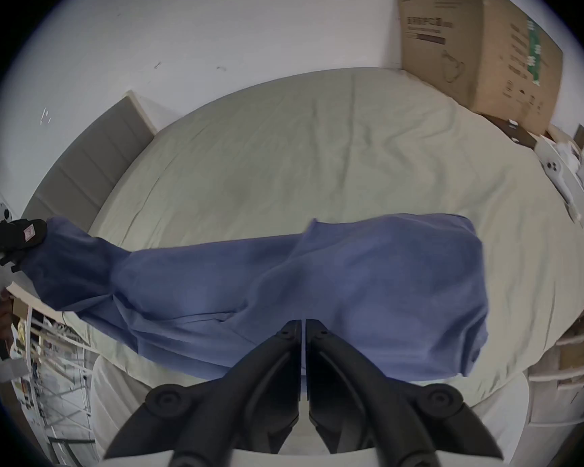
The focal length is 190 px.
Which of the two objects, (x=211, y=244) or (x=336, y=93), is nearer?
(x=211, y=244)

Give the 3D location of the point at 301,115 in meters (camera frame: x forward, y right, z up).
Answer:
(0.403, 0.018, 0.284)

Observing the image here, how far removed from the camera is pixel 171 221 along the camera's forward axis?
1.000 ft

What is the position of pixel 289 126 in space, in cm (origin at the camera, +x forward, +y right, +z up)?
(37.7, -0.8, 23.2)

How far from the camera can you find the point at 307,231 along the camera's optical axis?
21.0 cm

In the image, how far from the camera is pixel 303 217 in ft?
0.76

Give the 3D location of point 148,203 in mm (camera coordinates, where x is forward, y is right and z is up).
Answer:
(379, -347, 76)

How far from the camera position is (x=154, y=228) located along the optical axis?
1.025ft

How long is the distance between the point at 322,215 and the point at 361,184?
0.234 ft

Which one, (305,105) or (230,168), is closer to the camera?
(230,168)

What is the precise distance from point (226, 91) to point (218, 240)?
1.02 meters

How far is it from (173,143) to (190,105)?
0.51 meters

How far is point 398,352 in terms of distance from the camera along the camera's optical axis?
4.68 inches

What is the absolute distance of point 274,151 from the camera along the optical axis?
331mm

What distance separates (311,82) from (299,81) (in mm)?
93

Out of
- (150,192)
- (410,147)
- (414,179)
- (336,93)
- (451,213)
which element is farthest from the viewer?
(336,93)

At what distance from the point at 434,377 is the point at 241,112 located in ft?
2.44

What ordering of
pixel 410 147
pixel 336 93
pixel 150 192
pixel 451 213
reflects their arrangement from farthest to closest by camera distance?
pixel 336 93 > pixel 150 192 > pixel 410 147 > pixel 451 213

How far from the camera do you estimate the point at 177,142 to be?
572 mm

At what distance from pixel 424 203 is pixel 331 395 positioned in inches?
9.02

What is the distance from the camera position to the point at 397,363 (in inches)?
4.69

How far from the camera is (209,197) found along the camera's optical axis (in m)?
0.31

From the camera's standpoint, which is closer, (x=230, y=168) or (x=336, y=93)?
(x=230, y=168)
